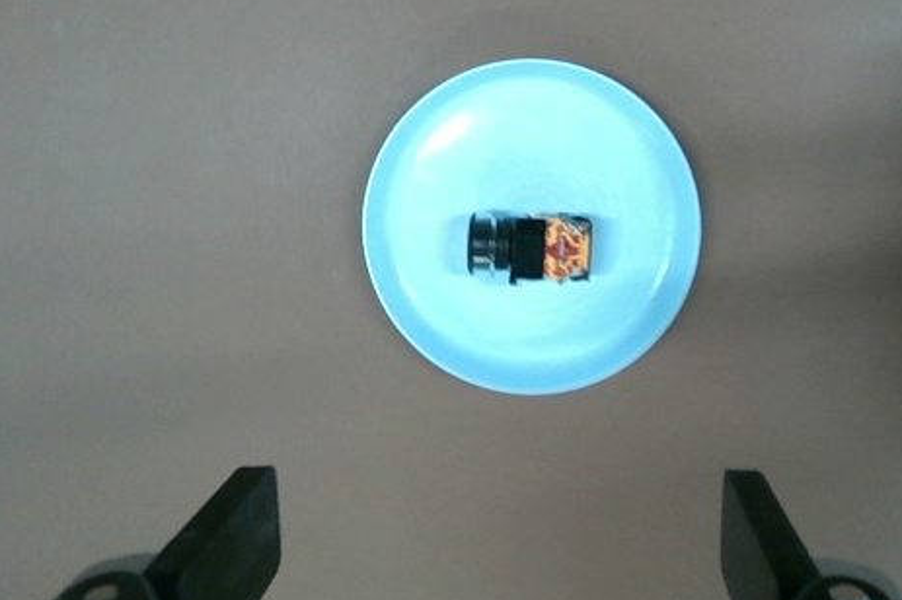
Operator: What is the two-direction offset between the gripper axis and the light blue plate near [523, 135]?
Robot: left 0.4 centimeters and up 9.0 centimeters
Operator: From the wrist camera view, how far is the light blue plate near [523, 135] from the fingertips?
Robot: 28.0 centimeters
